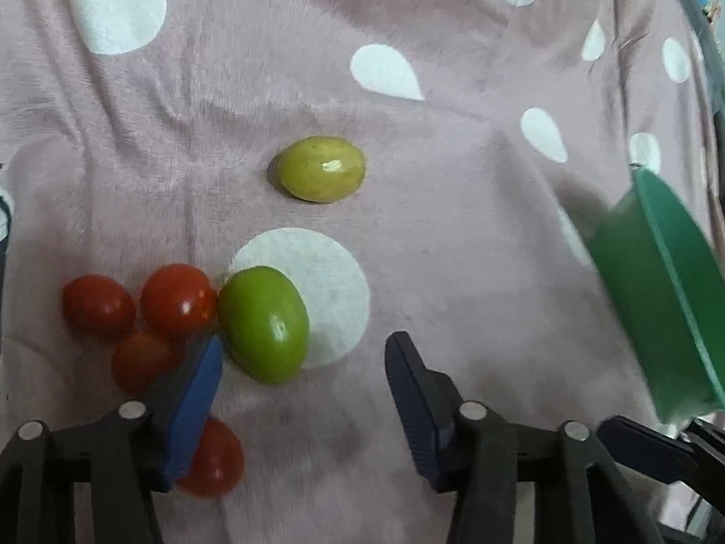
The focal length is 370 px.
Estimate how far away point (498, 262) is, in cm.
19.6
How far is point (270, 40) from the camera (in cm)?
19.9
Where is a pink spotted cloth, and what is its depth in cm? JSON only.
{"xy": [104, 39], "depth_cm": 14.1}
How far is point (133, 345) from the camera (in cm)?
11.6
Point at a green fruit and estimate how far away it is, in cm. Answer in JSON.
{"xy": [263, 316], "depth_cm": 12.8}
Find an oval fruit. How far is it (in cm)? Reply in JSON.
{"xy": [98, 305], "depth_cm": 12.1}
